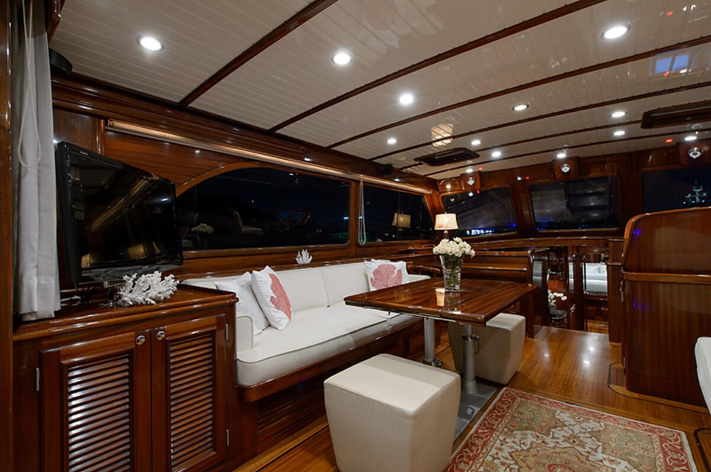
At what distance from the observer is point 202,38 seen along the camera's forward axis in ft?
5.92

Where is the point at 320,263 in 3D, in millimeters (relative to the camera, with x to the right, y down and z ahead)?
(-398, 311, 3650)

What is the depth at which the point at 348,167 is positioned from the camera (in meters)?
4.52

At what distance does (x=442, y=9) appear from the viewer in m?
1.59

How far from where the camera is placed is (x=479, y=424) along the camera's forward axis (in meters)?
2.12

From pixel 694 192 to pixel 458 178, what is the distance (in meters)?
3.27

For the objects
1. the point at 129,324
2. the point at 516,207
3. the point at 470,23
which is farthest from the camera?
the point at 516,207

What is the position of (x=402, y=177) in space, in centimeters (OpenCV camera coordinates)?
(79, -99, 549)

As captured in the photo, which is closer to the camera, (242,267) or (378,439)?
(378,439)

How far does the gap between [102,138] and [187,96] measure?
0.67m

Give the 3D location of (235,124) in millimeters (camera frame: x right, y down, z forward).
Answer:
(-1156, -1076, 3113)

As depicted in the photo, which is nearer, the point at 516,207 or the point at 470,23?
the point at 470,23

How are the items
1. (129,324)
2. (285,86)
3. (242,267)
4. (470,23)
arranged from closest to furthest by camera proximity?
(129,324), (470,23), (285,86), (242,267)

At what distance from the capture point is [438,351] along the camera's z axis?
3480 millimetres

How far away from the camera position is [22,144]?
1.20 m

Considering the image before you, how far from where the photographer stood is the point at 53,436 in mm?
1209

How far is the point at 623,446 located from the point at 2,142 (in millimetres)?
3179

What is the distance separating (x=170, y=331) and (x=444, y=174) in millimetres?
5246

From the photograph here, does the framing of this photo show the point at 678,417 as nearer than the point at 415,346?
Yes

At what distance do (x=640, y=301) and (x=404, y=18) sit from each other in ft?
8.40

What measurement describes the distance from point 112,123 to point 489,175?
5.39 m

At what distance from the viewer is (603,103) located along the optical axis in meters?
2.78

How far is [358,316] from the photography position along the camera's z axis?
2.80 metres
